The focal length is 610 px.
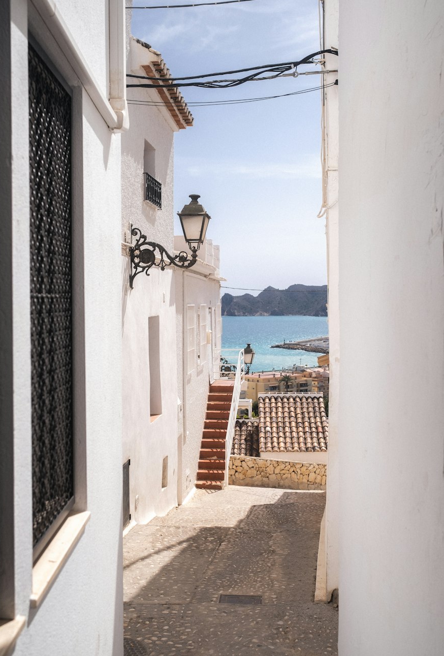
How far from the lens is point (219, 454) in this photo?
15219 millimetres

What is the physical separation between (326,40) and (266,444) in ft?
39.9

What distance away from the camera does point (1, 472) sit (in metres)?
1.83

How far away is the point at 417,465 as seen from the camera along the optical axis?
7.24 ft

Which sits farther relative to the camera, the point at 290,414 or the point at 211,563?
the point at 290,414

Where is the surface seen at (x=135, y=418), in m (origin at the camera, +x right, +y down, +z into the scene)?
(-1.24, 1.29, 8.68)

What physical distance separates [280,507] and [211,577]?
4.14 metres

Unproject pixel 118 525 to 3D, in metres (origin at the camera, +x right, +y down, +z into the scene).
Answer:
(-0.68, 1.30, 4.01)

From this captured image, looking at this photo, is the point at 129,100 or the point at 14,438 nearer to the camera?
the point at 14,438

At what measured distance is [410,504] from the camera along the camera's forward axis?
7.61 feet

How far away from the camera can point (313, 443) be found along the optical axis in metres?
17.3

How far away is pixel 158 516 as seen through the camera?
10534mm

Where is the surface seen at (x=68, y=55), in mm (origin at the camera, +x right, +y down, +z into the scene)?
(-657, -1164, 2552)

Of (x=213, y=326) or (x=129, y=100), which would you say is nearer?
(x=129, y=100)

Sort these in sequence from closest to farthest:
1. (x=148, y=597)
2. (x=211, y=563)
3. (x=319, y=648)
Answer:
(x=319, y=648)
(x=148, y=597)
(x=211, y=563)

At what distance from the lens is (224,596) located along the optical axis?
6539 mm

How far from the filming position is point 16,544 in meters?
1.89

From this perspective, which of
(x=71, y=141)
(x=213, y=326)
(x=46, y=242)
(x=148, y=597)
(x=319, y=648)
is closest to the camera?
(x=46, y=242)

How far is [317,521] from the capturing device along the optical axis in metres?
10.0

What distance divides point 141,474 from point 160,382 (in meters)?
1.93

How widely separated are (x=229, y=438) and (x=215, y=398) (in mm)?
1731

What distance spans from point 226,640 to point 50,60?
471 centimetres

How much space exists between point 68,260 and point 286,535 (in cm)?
741
